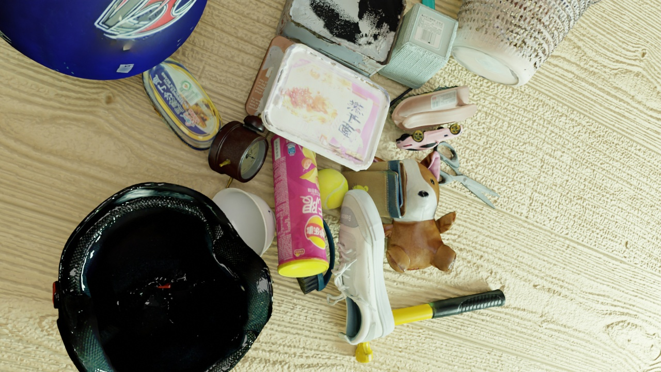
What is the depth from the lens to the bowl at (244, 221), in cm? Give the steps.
Edges: (223, 189), (268, 248)
Actual size across the view: about 11.2 cm
Size in the image = sqrt((268 - 223)^2 + (248 - 189)^2) = 74 px
Focal length: about 470 px
Depth = focal length * actual size / size in the image = 470 * 11.2 / 74 = 71.1 cm
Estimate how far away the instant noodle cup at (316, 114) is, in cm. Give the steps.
Edges: (272, 81), (381, 132)
Actual size across the view: about 17.4 cm
Size in the image = sqrt((381 - 272)^2 + (132 - 81)^2) = 120 px
Depth = focal length * actual size / size in the image = 470 * 17.4 / 120 = 68.1 cm
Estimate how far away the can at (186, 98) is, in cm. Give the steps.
Edges: (147, 70), (209, 147)
Actual size across the view: about 14.6 cm
Size in the image = sqrt((209 - 147)^2 + (147 - 70)^2) = 99 px
Depth = focal length * actual size / size in the image = 470 * 14.6 / 99 = 69.3 cm
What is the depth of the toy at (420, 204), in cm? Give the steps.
Edges: (432, 151), (434, 267)
Actual size across the view: about 19.1 cm
Size in the image = sqrt((434 - 432)^2 + (267 - 151)^2) = 116 px
Depth = focal length * actual size / size in the image = 470 * 19.1 / 116 = 77.4 cm
